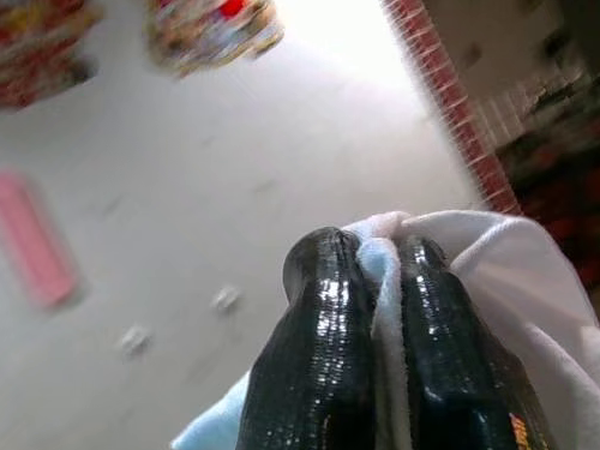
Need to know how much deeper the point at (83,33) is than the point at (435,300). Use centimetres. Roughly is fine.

92 cm, approximately.

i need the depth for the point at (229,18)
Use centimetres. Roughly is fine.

About 109 cm.

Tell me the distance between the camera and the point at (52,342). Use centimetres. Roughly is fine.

That's 87 cm.

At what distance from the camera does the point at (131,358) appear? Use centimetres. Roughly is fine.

Around 89 cm.

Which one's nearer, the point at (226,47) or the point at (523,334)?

Should be the point at (523,334).

